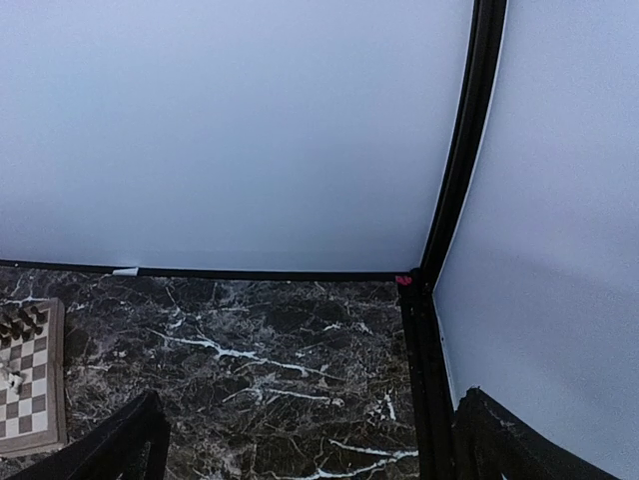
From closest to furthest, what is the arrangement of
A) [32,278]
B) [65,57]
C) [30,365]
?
[65,57] < [30,365] < [32,278]

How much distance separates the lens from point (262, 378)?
1.498 ft

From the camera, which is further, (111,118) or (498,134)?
(111,118)

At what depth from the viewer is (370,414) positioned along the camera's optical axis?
41.2 centimetres

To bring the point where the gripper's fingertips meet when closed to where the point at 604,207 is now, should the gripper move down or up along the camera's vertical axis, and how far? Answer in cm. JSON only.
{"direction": "up", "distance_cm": 7.7}

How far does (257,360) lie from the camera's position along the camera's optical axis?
0.479m

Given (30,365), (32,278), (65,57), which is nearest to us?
(65,57)

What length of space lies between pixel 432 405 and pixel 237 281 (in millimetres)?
379

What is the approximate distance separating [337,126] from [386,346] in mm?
323

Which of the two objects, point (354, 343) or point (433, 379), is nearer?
point (433, 379)

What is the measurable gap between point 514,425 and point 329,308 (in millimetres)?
483

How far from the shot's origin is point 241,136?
45.0cm

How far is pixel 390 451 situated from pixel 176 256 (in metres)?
0.492

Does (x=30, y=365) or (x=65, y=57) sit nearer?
(x=65, y=57)

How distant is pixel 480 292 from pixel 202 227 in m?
0.446

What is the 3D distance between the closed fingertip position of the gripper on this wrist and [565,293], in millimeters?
261

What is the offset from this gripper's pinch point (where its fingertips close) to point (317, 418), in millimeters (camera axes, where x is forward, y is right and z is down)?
(318, 8, 182)

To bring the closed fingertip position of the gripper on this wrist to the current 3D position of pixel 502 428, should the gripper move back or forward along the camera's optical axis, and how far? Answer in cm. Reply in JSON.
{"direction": "back", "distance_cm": 2.5}

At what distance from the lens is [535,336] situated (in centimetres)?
27.6

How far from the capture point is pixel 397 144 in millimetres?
449

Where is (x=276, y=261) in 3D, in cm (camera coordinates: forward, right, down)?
(61.1, -6.1, 3.7)

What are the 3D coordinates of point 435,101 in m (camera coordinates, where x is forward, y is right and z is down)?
(0.401, 0.163, -0.181)

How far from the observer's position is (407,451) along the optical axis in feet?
1.214

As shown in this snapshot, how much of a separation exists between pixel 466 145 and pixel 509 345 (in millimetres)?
259

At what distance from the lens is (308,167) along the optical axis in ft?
1.574

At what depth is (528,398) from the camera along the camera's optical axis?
26.9 cm

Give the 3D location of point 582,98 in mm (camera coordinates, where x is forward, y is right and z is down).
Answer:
(198, 218, -114)
